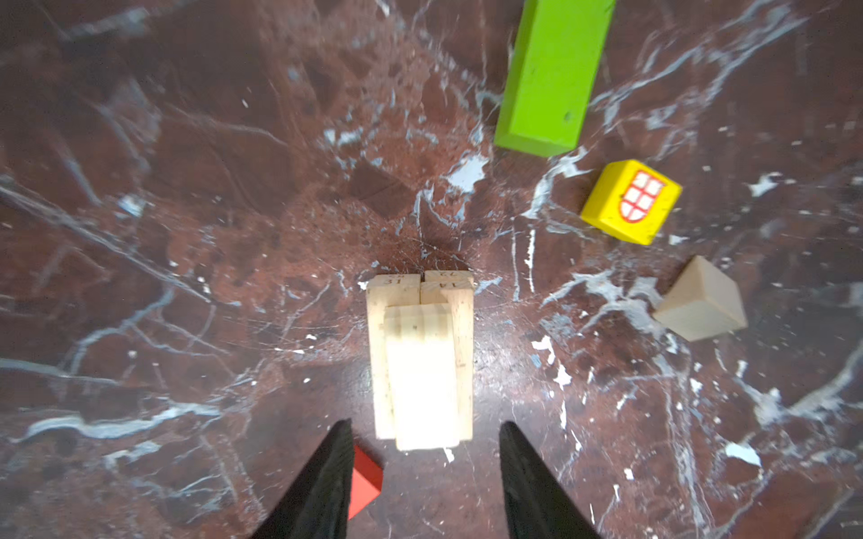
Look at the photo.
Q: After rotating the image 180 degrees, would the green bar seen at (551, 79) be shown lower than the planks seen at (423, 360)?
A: yes
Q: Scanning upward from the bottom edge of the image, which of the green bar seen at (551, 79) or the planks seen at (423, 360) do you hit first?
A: the planks
